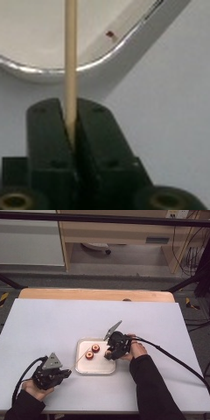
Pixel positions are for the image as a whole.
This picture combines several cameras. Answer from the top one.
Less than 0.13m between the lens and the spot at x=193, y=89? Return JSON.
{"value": false}
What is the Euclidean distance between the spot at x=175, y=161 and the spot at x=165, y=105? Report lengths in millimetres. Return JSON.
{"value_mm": 21}
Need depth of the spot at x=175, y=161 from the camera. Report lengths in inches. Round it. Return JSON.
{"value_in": 6}
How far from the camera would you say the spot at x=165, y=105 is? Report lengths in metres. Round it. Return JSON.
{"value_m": 0.16}
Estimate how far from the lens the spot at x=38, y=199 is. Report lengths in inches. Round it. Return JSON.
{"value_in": 3}
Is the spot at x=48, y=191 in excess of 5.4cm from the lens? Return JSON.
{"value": true}
